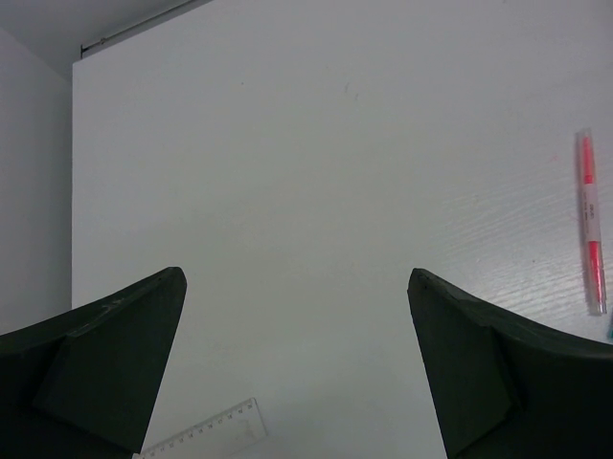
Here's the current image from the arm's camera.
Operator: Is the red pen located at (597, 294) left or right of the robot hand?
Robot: Right.
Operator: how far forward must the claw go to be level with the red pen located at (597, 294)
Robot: 59 millimeters.
